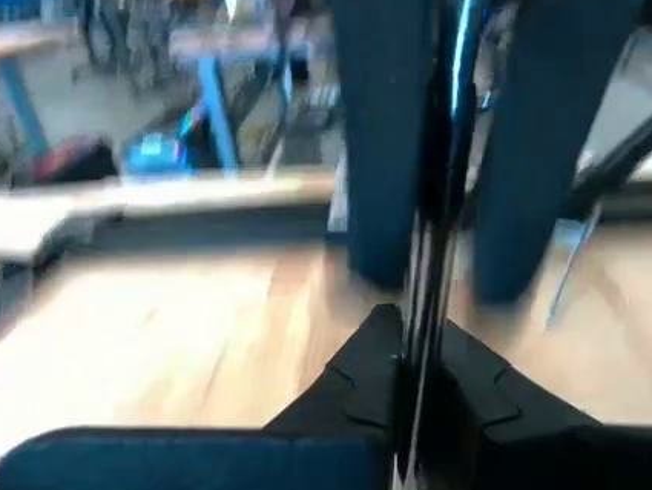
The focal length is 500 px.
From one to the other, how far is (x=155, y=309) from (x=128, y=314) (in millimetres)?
23

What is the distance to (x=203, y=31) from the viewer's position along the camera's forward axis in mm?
1677

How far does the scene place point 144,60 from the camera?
4.580 meters

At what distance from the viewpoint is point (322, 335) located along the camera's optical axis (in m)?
0.371

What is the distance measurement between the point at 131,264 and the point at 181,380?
0.630 feet

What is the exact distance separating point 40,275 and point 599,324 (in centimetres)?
49.3

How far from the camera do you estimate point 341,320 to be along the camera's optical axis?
0.384 metres

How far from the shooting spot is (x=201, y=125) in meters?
1.912

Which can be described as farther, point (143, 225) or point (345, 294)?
point (143, 225)

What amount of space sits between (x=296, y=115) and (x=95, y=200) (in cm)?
229.2

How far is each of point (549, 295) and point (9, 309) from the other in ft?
1.509

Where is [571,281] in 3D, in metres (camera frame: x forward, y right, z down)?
(0.382, 0.196, 0.029)

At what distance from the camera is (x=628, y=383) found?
0.291 m

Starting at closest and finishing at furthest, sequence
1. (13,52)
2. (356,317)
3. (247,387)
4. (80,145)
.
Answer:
(247,387) < (356,317) < (80,145) < (13,52)

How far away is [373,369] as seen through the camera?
0.073 m

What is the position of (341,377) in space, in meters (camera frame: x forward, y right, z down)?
(0.071, 0.002, 0.019)

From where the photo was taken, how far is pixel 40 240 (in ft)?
1.737

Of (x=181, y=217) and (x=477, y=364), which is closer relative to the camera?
(x=477, y=364)

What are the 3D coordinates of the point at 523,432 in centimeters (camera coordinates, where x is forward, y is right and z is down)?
(5.5, 2.2, 2.1)

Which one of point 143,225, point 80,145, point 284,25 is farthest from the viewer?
point 80,145

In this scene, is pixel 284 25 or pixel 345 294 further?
pixel 284 25

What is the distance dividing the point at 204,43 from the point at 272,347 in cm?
147.8

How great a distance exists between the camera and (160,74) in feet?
14.934
